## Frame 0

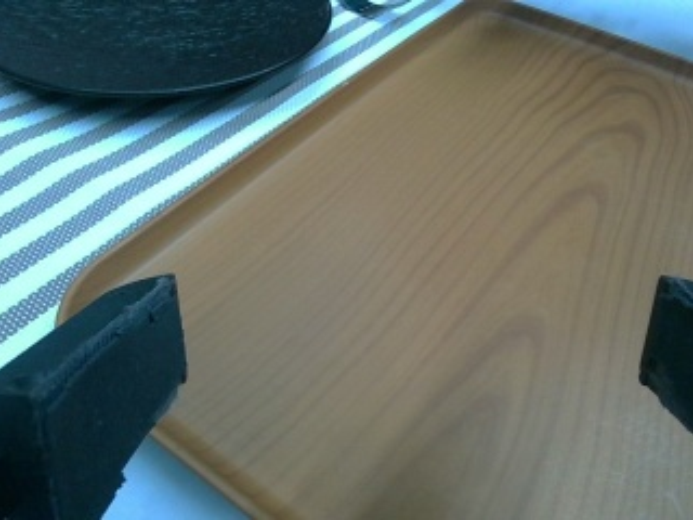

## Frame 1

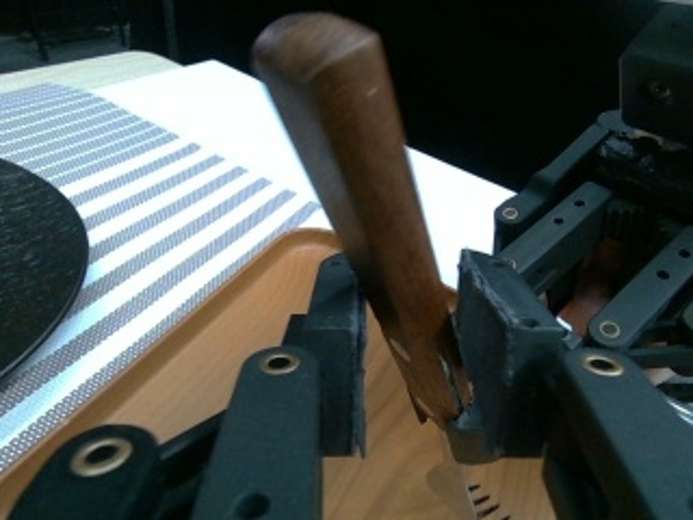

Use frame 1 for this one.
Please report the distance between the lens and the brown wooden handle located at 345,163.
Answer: 74mm, roughly.
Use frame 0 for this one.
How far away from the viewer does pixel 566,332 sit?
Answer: Close to 178mm.
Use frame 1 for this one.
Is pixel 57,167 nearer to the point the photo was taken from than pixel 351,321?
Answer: No.
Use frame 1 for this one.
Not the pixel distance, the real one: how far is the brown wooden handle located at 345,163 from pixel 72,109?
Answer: About 402mm, straight-line.
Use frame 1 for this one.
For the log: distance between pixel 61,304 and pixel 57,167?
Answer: The distance is about 156mm.
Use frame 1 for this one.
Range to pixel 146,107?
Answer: 424mm or so.
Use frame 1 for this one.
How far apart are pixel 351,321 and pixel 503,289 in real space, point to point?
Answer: About 29mm.
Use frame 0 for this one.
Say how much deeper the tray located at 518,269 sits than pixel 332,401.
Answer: by 41mm
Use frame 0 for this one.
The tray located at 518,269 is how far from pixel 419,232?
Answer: Close to 45mm.
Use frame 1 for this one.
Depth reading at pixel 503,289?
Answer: 85mm from the camera.
